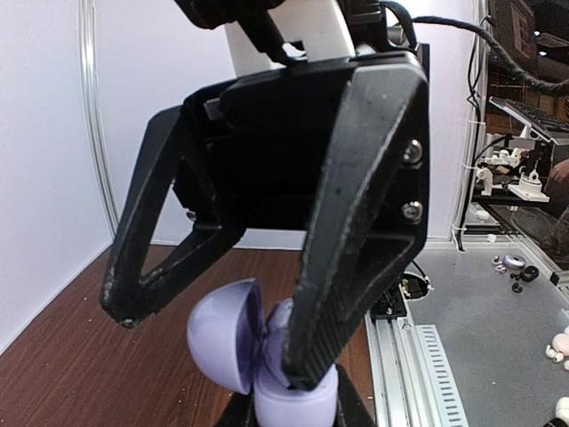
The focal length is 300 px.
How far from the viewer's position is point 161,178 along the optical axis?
9.3cm

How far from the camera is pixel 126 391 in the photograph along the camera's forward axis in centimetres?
36.1

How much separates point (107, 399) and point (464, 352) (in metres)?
0.577

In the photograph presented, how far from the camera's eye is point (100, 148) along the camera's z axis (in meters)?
0.736

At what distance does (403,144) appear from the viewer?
0.065 metres

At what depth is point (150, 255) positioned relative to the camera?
74.1 centimetres

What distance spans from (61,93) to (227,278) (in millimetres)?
654

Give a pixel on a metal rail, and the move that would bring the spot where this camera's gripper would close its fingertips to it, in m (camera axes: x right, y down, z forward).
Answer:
(398, 374), offset (0.161, 0.177, 0.305)

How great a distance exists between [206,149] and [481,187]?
1262mm

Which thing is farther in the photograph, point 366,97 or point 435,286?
point 435,286

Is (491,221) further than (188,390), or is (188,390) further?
(491,221)

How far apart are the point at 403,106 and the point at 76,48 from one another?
0.933m

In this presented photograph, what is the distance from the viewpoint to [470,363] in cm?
38.9

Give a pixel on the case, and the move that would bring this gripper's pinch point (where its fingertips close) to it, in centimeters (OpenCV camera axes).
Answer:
(222, 342), offset (-1.6, -2.7, -3.4)

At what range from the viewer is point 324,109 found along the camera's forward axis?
0.301 feet

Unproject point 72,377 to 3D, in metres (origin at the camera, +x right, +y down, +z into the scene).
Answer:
(-0.371, 0.260, 0.364)

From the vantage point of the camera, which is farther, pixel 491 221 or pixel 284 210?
pixel 491 221

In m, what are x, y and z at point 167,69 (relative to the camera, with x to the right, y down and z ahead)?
(-0.316, -0.387, 0.646)

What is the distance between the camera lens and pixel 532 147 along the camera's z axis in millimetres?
629
